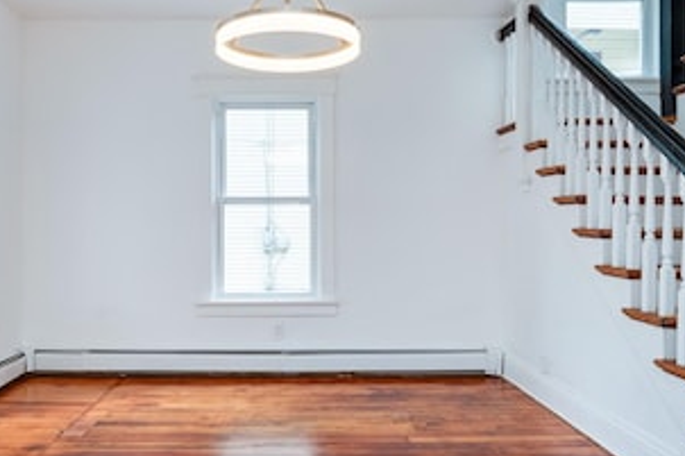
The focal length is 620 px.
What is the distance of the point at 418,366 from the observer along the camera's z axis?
14.7 ft

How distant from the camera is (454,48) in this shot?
14.8 ft

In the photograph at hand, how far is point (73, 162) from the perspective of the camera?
4306mm

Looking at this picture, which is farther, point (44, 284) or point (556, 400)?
point (44, 284)

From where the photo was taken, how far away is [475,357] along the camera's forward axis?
178 inches

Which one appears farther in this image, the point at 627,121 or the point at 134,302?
the point at 134,302

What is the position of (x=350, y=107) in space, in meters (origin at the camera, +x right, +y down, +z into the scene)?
(0.03, -0.86, 4.47)

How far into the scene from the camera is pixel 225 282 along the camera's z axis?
14.7 feet

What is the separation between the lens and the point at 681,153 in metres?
2.58

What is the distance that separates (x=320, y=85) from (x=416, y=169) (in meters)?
0.90

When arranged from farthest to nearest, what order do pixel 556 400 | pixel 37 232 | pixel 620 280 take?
pixel 37 232, pixel 556 400, pixel 620 280

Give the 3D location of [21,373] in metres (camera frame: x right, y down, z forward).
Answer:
(-2.27, 1.02, 4.17)

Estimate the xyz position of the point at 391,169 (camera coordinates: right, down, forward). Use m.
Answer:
(0.32, -0.42, 4.49)

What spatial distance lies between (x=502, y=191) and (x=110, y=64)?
294 cm

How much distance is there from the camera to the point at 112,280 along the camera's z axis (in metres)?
4.33

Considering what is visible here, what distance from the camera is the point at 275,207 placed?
4.50 metres

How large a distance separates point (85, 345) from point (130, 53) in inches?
83.7

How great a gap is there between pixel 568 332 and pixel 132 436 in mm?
2386

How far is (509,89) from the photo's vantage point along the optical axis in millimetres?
4407

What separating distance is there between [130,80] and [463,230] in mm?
2613

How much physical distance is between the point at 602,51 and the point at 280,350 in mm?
4044

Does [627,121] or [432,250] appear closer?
[627,121]

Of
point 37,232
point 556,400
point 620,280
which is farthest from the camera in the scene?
point 37,232
